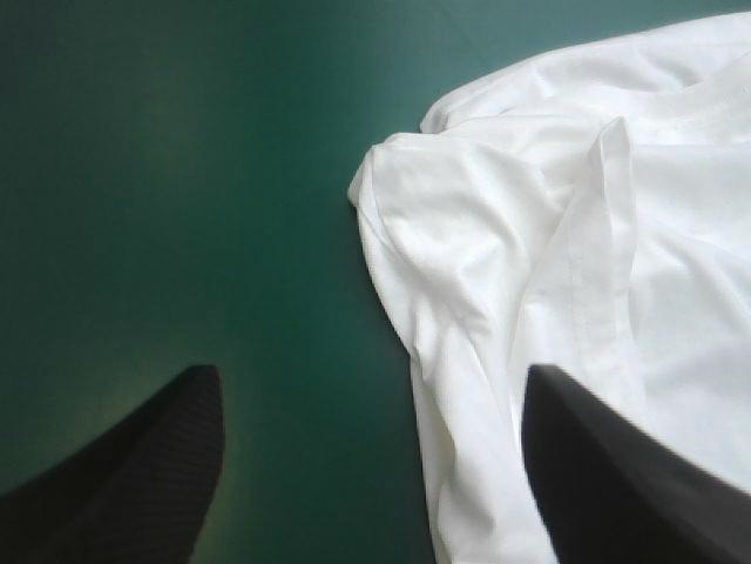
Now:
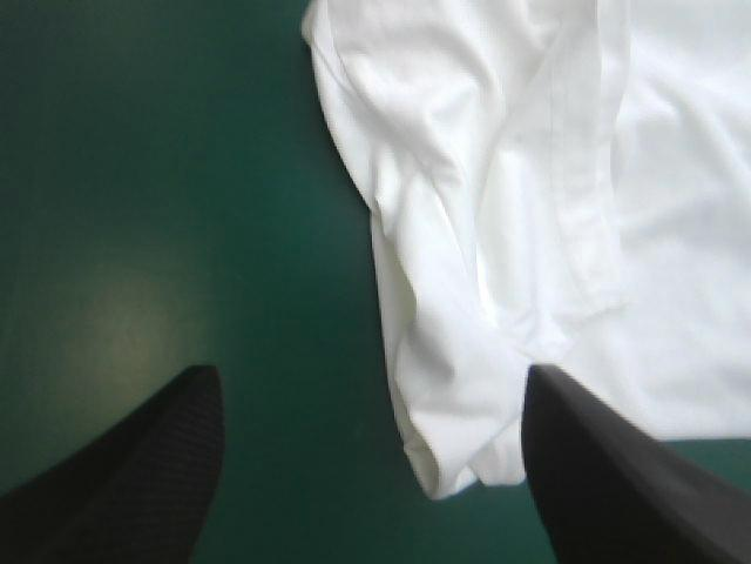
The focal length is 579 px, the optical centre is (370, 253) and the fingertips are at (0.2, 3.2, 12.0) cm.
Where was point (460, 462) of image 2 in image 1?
out of view
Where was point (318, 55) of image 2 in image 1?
[363, 218]
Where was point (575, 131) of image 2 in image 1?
[593, 285]
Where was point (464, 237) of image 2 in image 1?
[497, 387]
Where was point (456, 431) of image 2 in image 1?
out of view
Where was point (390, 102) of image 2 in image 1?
[426, 259]
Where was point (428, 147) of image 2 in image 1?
[461, 300]
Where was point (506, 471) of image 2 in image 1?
out of view
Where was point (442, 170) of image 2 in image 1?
[475, 322]
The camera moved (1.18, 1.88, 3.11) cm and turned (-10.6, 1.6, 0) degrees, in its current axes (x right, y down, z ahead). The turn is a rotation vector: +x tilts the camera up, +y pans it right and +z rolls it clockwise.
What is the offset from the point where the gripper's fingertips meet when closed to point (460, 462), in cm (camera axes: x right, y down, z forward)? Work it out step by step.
Same point in image 1: out of view, so can't triangulate
Depth by eye: about 25.3 cm
Right of the camera = (x - centre x) * depth / focal length = (460 - 370) * 25.3 / 579 = 3.9 cm
Down from the camera = (y - centre y) * depth / focal length = (462 - 253) * 25.3 / 579 = 9.1 cm
From the fingertips = (right, down, depth) - fingertips = (3.9, 9.1, 25.3) - (0.2, 3.2, 12.0) = (3.7, 5.9, 13.3) cm
Between the fingers? no
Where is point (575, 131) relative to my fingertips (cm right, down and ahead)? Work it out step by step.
Same point in image 1: (593, 285)
Lens distortion: small
Without the rotation = (593, 285) rotated by (10.6, -1.6, 0) degrees = (576, 178)
Disparity in y = 178 - 131 = 47 px
Pixels from centre = 178 - 253 = -75 px
Depth = (focal length * move down - pixels from centre * move ahead) / disparity = (579 * 1.88 - (-75) * 3.11) / 47 = (1088.52 - (-233.25)) / 47 = 1321.77 / 47 = 28.1 cm
Right of the camera = (x - centre x) * depth / focal length = (575 - 370) * 28.1 / 579 = 9.9 cm
Down from the camera = (y - centre y) * depth / focal length = (131 - 253) * 28.1 / 579 = -5.9 cm
From the fingertips = (right, down, depth) - fingertips = (9.9, -5.9, 28.1) - (0.2, 3.2, 12.0) = (9.7, -9.1, 16.1) cm
Between the fingers? no
